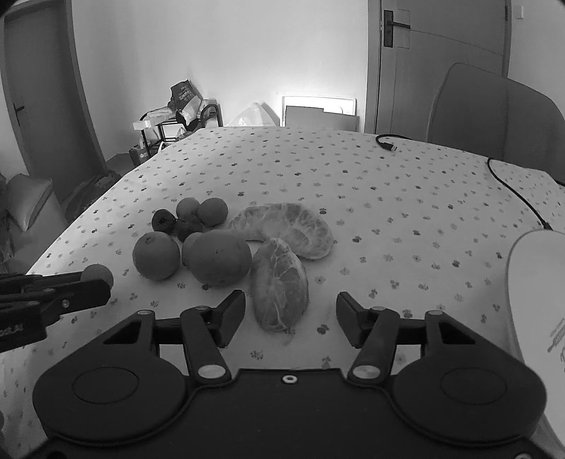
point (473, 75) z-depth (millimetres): 432
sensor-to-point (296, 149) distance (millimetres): 359
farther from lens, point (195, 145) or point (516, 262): point (195, 145)
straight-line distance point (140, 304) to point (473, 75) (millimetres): 748
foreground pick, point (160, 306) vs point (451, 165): point (160, 306)
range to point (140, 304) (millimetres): 170
